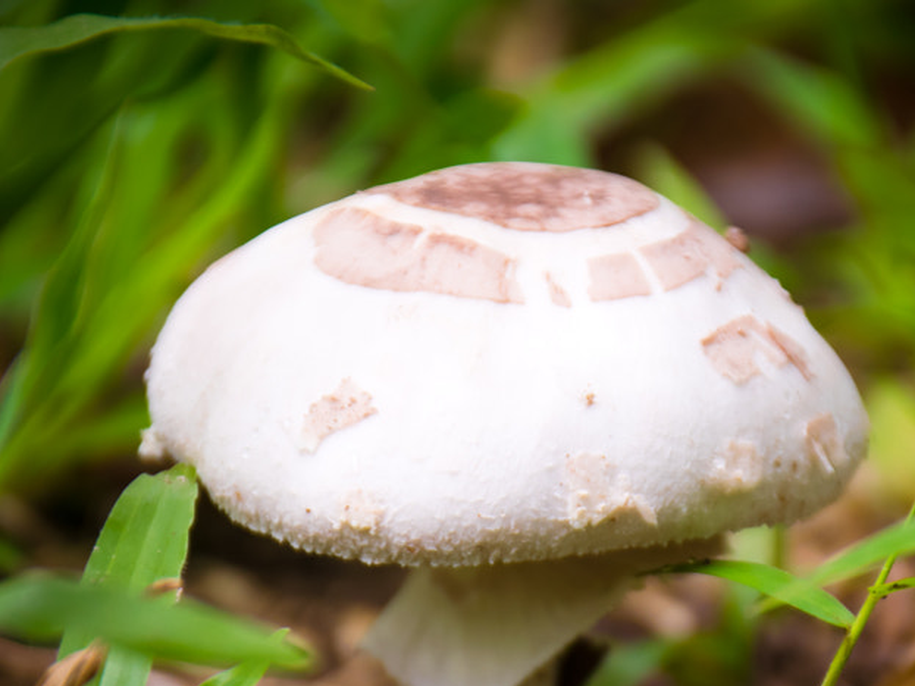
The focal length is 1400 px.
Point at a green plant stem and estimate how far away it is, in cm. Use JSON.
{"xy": [834, 670], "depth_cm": 14.2}
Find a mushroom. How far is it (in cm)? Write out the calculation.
Location: (498, 428)
Edges: (144, 439), (865, 422)
Apparent span = √((865 − 144)² + (439 − 422)²) = 721 px
True span ≈ 7.6 cm
Distance from the camera = focal length × true span / apparent span = 1400 × 7.6 / 721 = 14.8 cm
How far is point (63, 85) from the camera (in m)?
0.203
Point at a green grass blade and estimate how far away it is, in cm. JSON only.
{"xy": [122, 677], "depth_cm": 14.8}
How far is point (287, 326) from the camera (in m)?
0.147
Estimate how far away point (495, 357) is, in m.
0.142
